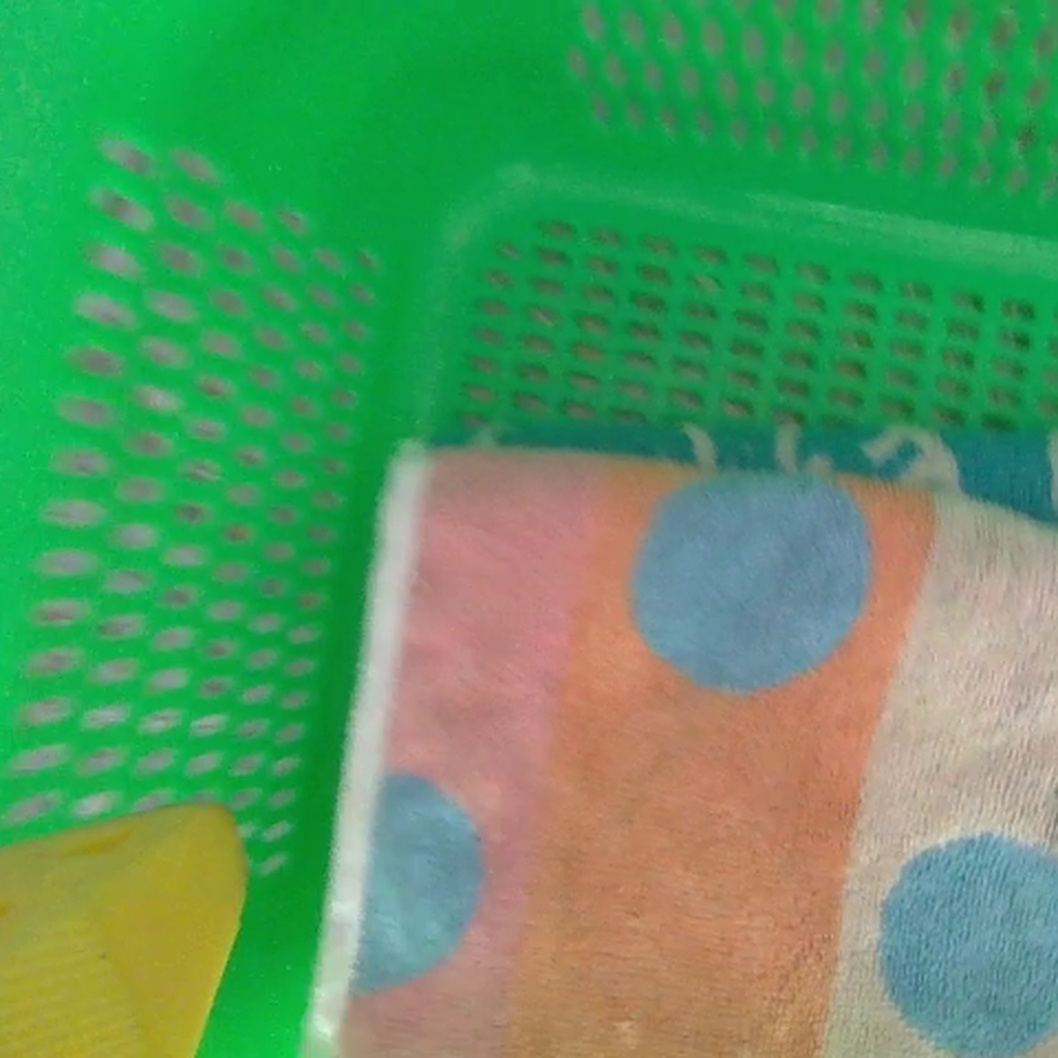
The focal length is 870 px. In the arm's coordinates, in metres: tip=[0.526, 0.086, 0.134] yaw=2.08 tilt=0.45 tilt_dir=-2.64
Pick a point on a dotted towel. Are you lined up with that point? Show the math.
Dotted towel: pixel (759, 728)
Spot straight below the gripper: (670, 721)
Offset right in the picture ≈ 0.016 m
Offset up in the picture ≈ -0.002 m
Picture right, in the arm's axes = (cos(yaw), sin(yaw)) = (cos(2.08), sin(2.08)) = (-0.487, 0.873)
Picture up, in the arm's axes = (-sin(yaw), cos(yaw)) = (-0.873, -0.487)
Move = offset right × picture right + offset up × picture up = 0.016 × (-0.487, 0.873) + (-0.002) × (-0.873, -0.487) = (-0.006, 0.015) m
Target = tip + move = (0.526, 0.086) + (-0.006, 0.015) = (0.520, 0.101) m
Length of the move = √((-0.006)² + 0.015²) = 0.016 m
Lined up (within 0.02 m)? 0.016 < 0.02, so yes
